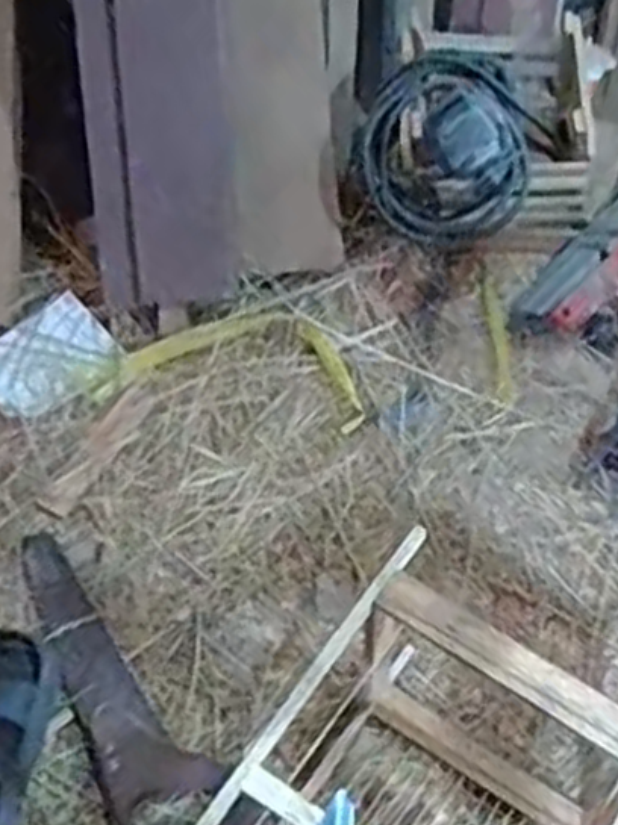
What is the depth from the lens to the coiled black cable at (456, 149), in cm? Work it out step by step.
Opposite edges: (393, 73), (503, 228)
Physical size parallel to the image plane: about 19.5 cm
Size in the image = sqrt((503 - 393)^2 + (228 - 73)^2) = 190 px
Focal length: about 1060 px
Distance from the camera = focal length * physical size / size in the image = 1060 * 19.5 / 190 = 108.8 cm
